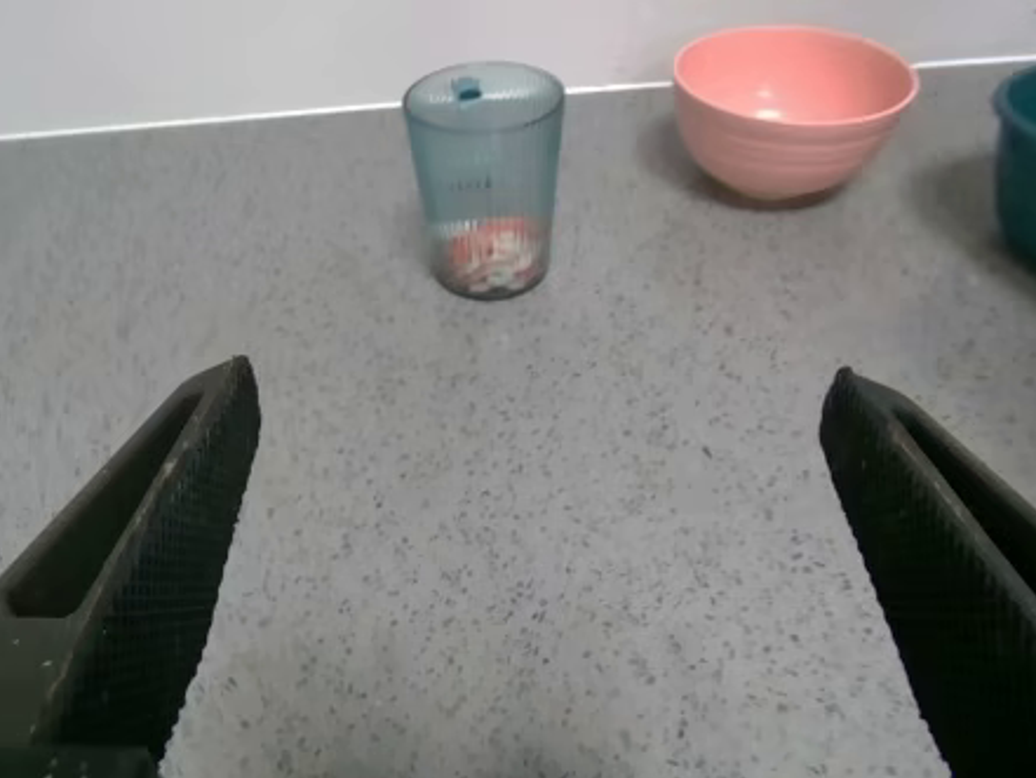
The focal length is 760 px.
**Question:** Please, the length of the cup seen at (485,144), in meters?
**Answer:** 0.13 m

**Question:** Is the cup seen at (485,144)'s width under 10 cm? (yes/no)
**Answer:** Yes

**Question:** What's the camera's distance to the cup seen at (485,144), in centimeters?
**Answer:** 37 cm

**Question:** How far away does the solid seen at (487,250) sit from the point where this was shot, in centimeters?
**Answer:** 42 cm

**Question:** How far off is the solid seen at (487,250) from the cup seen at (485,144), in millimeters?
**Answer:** 65 mm

